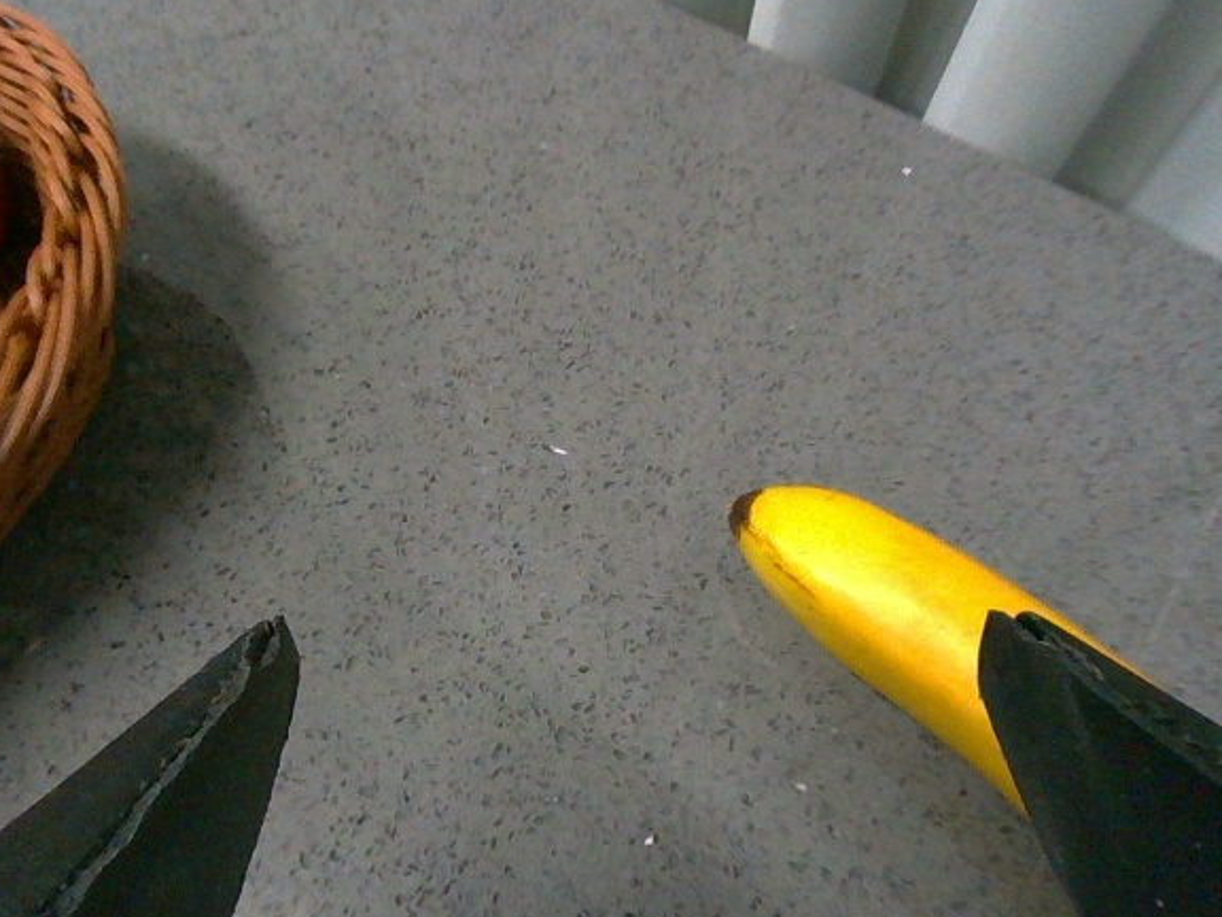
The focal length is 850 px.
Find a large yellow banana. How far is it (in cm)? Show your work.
Location: (885, 595)
Endpoints: (863, 678), (957, 550)
Span in the image = √((957 - 863)² + (678 - 550)²) = 159 px
Actual span ≈ 3.6 cm
Distance = focal length × actual span / span in the image = 850 × 3.6 / 159 = 19.2 cm
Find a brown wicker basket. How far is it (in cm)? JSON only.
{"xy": [7, 357], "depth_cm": 18.9}
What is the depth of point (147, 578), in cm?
23.3
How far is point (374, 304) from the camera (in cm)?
27.9
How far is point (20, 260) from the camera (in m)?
0.270
